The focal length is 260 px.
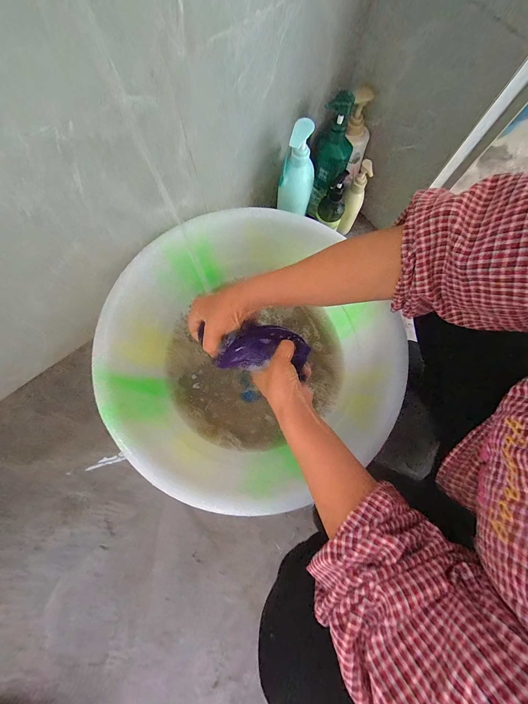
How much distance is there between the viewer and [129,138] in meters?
0.336

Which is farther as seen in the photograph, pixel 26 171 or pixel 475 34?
pixel 475 34

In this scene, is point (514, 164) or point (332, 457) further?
point (514, 164)

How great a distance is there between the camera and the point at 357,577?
203mm

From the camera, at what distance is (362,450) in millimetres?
442

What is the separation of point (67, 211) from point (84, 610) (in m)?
0.722

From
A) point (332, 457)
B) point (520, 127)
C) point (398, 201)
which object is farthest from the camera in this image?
point (520, 127)

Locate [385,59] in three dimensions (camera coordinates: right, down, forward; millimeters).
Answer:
(200, -479, 422)

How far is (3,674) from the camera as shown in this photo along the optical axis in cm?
48.3

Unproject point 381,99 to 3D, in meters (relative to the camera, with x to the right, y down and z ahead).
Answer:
(0.215, -0.462, 0.471)

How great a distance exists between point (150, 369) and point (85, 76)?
43.3 cm

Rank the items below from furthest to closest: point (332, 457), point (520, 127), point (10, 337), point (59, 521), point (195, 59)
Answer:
point (520, 127) → point (59, 521) → point (10, 337) → point (195, 59) → point (332, 457)

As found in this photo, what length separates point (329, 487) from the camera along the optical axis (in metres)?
0.264

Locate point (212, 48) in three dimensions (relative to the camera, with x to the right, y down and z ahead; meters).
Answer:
(-0.062, -0.370, 0.315)

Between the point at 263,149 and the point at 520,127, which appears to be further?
the point at 520,127

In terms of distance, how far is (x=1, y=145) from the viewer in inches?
10.47

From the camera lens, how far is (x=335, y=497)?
25.8cm

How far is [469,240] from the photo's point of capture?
0.693ft

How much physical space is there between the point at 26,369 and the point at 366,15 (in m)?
0.865

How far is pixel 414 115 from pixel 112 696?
1198mm

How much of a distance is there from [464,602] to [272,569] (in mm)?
461

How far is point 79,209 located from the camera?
36.4 cm

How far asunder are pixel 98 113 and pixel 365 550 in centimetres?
51.7
